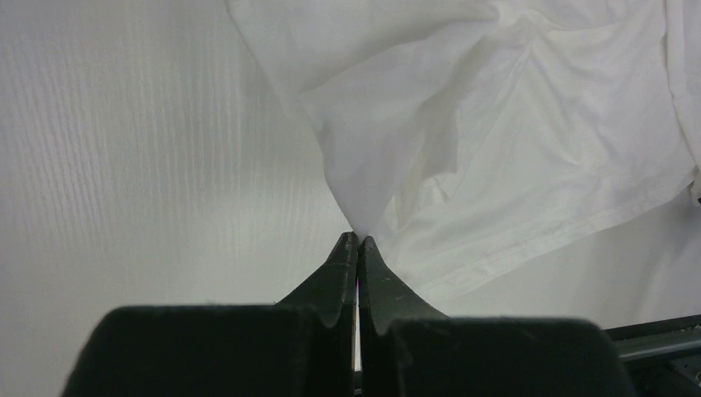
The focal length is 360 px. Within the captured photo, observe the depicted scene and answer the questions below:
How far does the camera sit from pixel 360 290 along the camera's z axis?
9.4 centimetres

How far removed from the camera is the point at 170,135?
184 millimetres

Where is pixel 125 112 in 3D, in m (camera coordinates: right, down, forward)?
(-0.114, -0.042, 0.175)

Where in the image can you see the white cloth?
(362,186)

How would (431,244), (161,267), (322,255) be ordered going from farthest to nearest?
(431,244) > (322,255) > (161,267)

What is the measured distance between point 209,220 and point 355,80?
0.12 m

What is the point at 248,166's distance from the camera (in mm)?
202

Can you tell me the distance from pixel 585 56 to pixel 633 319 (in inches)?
11.85

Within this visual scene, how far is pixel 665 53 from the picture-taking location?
0.27 m

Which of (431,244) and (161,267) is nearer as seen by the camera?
(161,267)

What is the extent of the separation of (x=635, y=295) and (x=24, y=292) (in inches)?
19.76

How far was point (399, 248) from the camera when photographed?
9.96 inches

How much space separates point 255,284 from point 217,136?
0.315 ft

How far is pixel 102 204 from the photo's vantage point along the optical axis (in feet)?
0.61

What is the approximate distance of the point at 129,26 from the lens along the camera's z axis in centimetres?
16.4

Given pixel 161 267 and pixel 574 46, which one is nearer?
pixel 161 267

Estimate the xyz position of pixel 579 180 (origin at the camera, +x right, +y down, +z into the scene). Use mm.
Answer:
(179, -14, 286)

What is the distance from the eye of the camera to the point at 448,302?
0.29 metres
